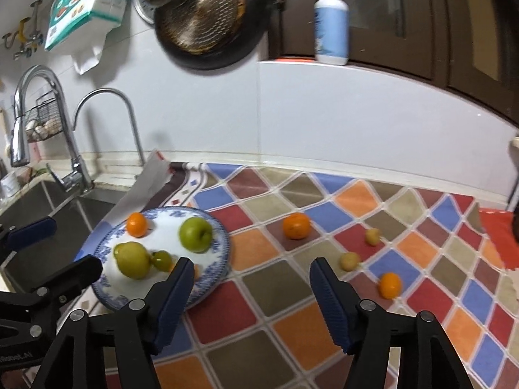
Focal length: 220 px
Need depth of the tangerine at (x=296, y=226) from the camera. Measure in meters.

The tangerine at (x=296, y=226) sits about 0.309 m away.

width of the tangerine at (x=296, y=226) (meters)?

Close to 0.043 m.

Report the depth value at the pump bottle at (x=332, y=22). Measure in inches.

Its depth is about 10.5 in.

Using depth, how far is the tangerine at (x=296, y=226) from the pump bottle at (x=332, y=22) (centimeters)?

Best guess: 35.0 cm.

